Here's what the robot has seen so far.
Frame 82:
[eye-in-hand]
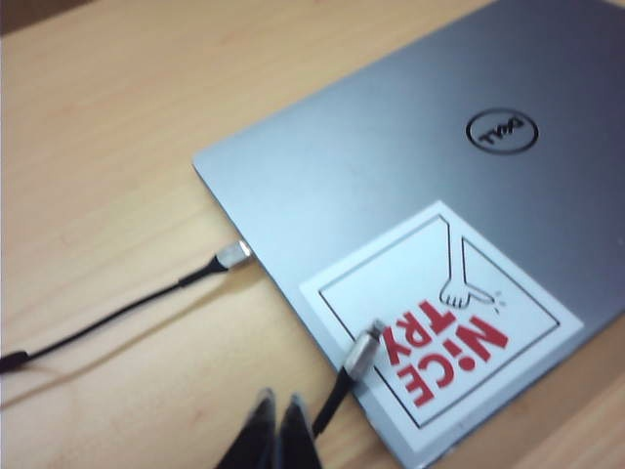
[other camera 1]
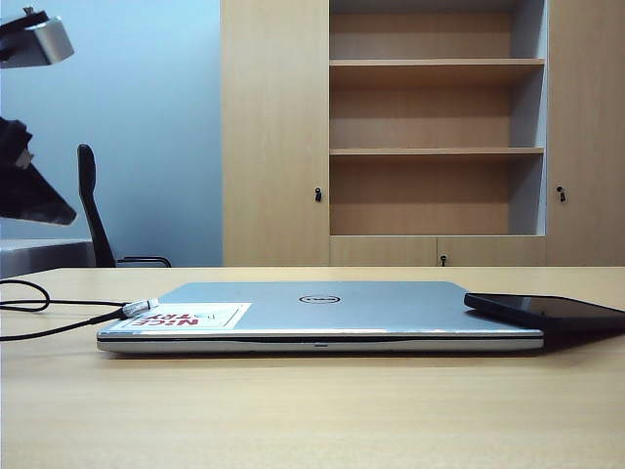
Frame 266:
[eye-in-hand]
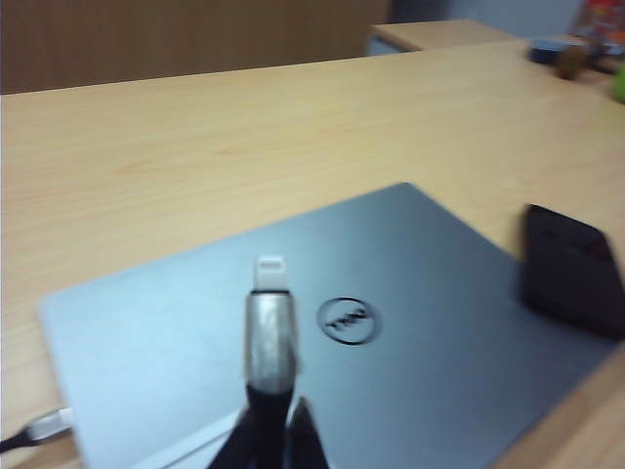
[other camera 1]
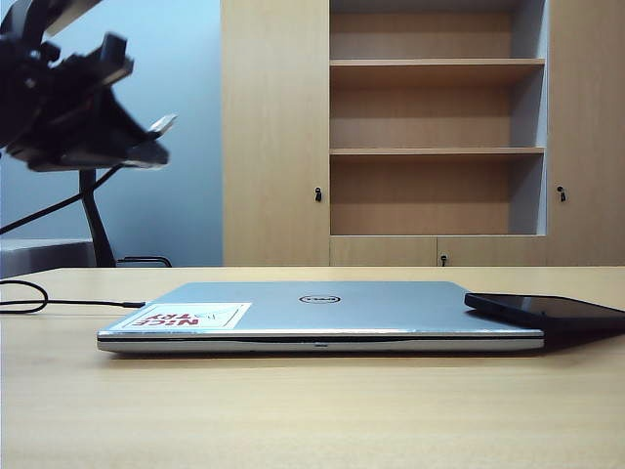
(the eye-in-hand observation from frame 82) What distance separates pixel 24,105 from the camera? ~16.1 inches.
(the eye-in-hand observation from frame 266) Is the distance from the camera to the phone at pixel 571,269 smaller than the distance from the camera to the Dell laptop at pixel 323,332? No.
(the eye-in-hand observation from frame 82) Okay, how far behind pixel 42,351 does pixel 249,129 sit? ~2.8 inches.
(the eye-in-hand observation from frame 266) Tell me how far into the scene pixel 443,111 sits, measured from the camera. ~25.6 inches.
